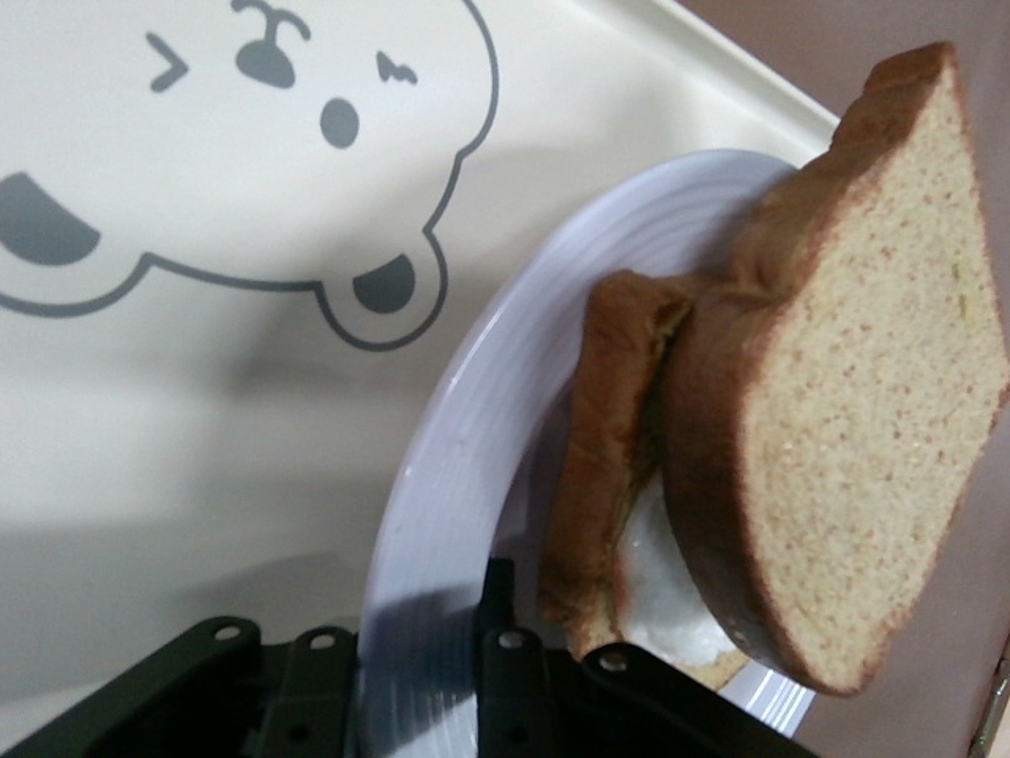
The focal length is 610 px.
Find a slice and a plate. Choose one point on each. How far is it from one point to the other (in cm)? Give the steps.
Slice: at (837, 379), depth ≈ 13.0 cm
Plate: at (467, 498), depth ≈ 11.7 cm
Difference across the image ≈ 8.1 cm
Depth difference = 13.0 - 11.7 = 1.3 cm
Straight-line distance = sqrt(difference across the image^2 + depth difference^2) = sqrt(8.1^2 + 1.3^2) = 8.2 cm
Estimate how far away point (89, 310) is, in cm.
12.0
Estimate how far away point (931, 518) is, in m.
0.172
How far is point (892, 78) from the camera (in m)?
0.145
